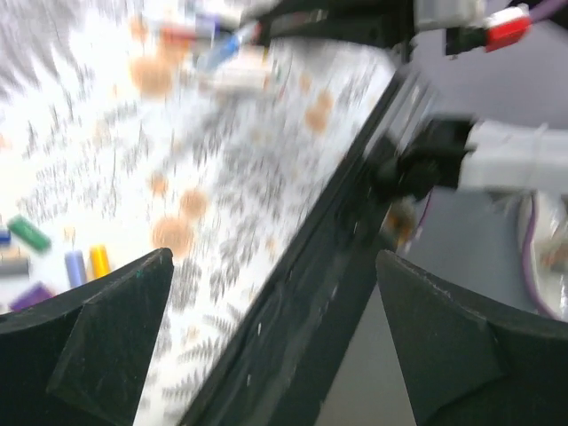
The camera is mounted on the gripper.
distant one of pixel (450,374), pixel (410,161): pixel (410,161)
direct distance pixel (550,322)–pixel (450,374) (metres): 0.026
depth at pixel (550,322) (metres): 0.074
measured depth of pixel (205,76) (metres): 0.397
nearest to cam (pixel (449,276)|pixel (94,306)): pixel (94,306)
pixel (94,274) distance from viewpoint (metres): 0.294
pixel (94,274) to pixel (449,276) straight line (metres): 0.525
